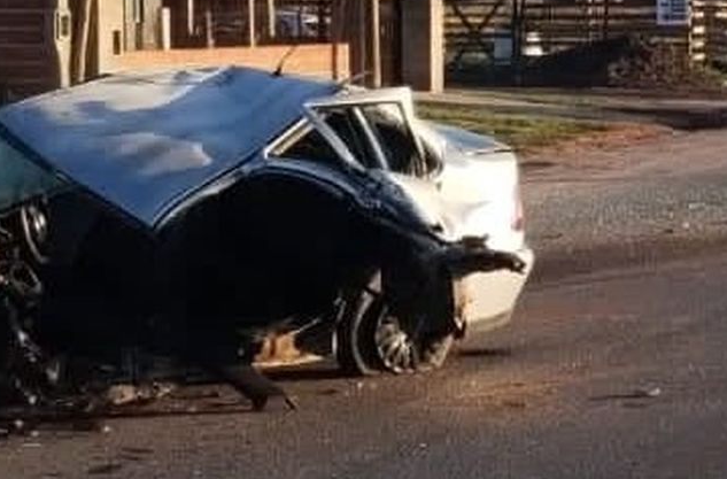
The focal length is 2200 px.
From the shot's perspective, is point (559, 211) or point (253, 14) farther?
point (253, 14)

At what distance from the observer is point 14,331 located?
30.6ft

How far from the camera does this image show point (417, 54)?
35.6 meters

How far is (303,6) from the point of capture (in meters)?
41.9

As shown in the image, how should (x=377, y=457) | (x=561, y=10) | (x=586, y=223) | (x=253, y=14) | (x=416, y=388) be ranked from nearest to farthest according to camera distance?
(x=377, y=457)
(x=416, y=388)
(x=586, y=223)
(x=253, y=14)
(x=561, y=10)

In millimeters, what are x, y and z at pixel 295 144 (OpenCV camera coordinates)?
(-309, -435, 10003)

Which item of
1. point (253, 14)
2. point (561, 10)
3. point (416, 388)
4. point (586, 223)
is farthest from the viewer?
point (561, 10)

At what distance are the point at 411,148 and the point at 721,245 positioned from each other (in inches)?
242

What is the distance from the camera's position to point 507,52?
45.7 metres

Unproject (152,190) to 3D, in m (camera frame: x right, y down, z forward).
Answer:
(-0.90, -0.21, 9.32)

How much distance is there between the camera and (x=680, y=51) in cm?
4383

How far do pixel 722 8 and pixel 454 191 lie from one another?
35.9 meters

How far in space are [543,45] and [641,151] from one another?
1884 centimetres

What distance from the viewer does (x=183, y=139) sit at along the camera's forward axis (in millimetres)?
9785

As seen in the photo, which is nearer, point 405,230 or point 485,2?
point 405,230

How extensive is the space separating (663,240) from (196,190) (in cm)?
804

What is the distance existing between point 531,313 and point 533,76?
1194 inches

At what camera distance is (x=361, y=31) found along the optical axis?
30.7m

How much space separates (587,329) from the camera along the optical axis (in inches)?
487

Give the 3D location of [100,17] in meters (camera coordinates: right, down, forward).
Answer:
(-2.64, -2.22, 21.92)

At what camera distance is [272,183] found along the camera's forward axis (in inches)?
388

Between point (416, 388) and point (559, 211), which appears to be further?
point (559, 211)

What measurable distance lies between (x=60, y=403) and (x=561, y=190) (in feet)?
38.9
